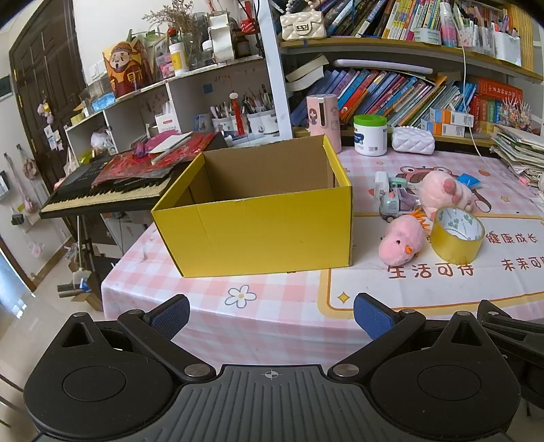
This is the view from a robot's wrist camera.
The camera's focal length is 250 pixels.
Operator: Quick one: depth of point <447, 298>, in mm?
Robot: 249 mm
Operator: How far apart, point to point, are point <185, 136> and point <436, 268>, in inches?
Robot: 32.1 in
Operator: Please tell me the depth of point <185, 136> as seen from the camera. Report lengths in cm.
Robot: 78.8 cm
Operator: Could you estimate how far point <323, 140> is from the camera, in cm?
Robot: 42.1 cm
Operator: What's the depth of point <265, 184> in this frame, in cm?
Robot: 49.2 cm
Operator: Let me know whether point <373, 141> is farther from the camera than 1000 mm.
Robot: no
